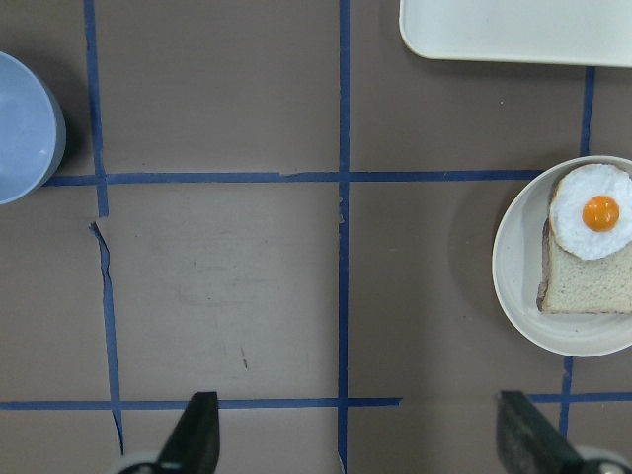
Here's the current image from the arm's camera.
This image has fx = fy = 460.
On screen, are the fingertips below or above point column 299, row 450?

above

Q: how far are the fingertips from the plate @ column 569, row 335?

0.400 m

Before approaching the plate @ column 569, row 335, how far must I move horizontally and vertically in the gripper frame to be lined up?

0.244 m to the right / 0.077 m down

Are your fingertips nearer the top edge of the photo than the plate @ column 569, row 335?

no

